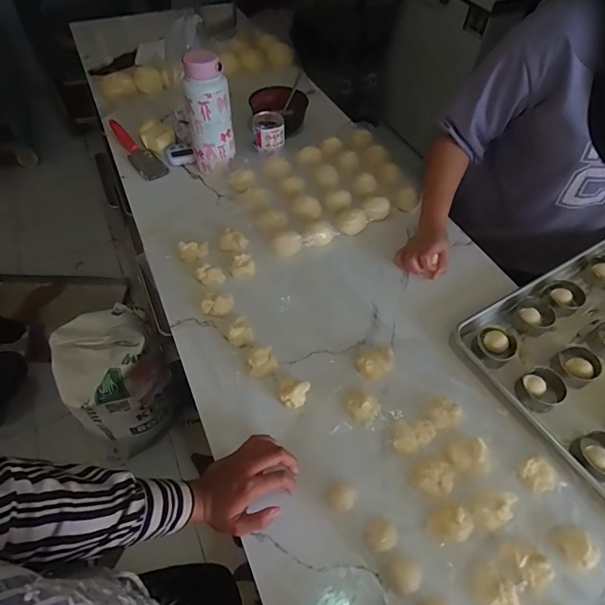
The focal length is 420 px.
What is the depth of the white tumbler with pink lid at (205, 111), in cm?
85.3
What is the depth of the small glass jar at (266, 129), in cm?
98.0
